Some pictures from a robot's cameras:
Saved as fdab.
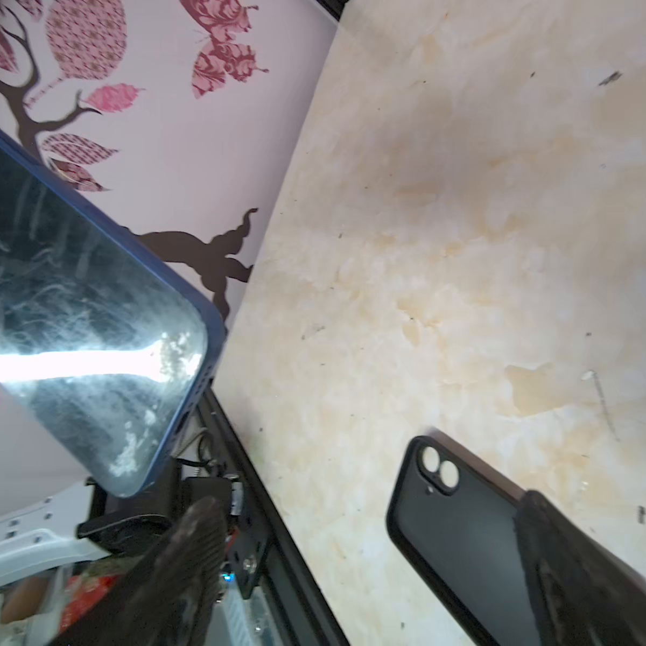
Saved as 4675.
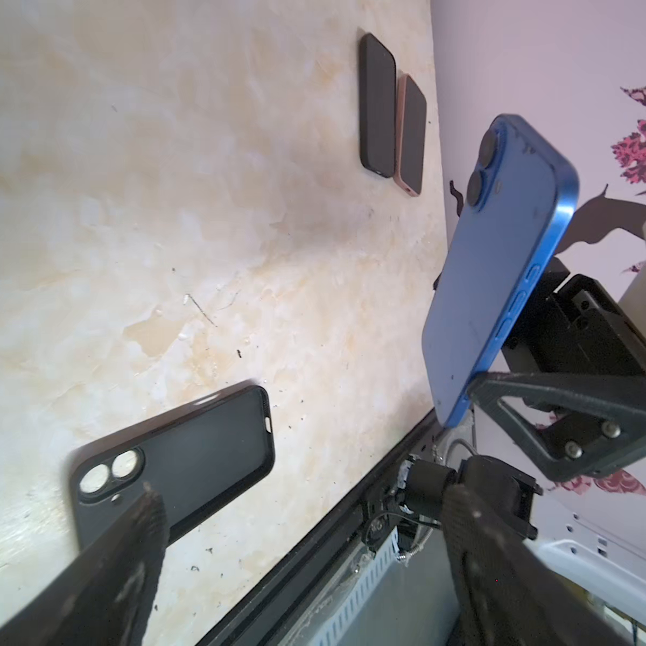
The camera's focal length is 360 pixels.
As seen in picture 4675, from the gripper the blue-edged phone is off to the right.
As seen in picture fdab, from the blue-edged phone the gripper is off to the right.
